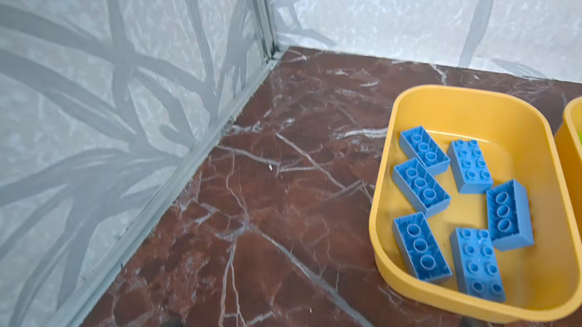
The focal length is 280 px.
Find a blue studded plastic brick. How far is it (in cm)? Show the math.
Pixel: (509, 223)
Edges: (503, 183), (513, 248)
Size in pixels = sqrt((513 - 503)^2 + (248 - 183)^2) = 66 px
Physical size: about 6.9 cm
Distance from the camera = focal length * physical size / size in pixels = 280 * 6.9 / 66 = 29.3 cm
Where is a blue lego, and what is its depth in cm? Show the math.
Pixel: (479, 281)
Edges: (454, 271), (496, 261)
Size in pixels = sqrt((496 - 454)^2 + (271 - 261)^2) = 43 px
Physical size: about 3.8 cm
Distance from the camera = focal length * physical size / size in pixels = 280 * 3.8 / 43 = 24.7 cm
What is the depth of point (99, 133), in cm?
33.6
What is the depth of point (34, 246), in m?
0.298
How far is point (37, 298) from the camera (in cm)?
30.9
